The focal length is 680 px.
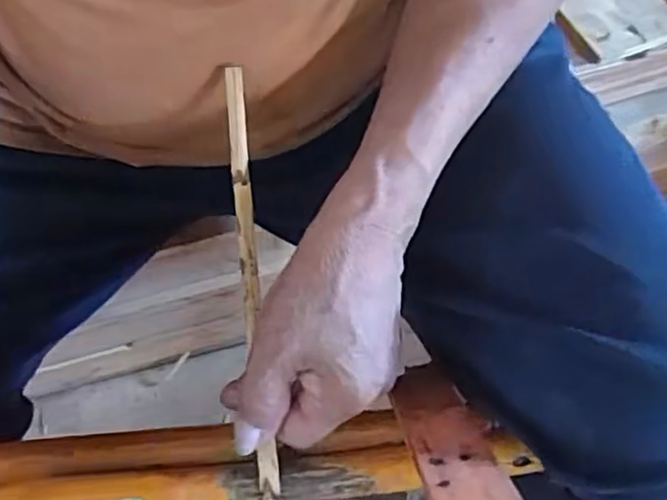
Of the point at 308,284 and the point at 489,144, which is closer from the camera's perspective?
the point at 308,284

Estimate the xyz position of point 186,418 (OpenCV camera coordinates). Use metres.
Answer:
(-0.158, 0.182, 0.726)

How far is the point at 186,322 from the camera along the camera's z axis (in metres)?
0.683

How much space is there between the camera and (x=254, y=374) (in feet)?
1.007

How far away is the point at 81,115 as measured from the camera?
0.380 m

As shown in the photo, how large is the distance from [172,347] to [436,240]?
1.423 ft

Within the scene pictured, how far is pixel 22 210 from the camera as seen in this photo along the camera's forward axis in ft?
1.418

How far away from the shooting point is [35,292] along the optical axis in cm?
42.1

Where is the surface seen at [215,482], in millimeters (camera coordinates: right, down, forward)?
(-56, 111, 320)

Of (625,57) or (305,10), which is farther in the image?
(625,57)

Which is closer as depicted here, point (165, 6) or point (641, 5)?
point (165, 6)

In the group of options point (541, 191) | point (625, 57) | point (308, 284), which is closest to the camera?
point (308, 284)

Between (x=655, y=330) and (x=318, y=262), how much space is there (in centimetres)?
14.6

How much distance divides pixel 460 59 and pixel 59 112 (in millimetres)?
227

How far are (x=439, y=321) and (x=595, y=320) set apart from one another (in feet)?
0.286

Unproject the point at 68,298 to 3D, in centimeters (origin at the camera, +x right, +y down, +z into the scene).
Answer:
(-16.7, 3.1, 42.8)

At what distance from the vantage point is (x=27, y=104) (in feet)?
1.326

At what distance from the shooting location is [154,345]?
0.707 metres

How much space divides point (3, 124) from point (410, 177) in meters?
0.256

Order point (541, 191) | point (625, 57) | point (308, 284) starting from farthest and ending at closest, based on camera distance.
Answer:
point (625, 57), point (541, 191), point (308, 284)

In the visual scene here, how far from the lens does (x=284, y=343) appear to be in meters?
0.302

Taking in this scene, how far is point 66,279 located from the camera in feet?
1.403

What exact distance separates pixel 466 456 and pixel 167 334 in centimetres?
45.9
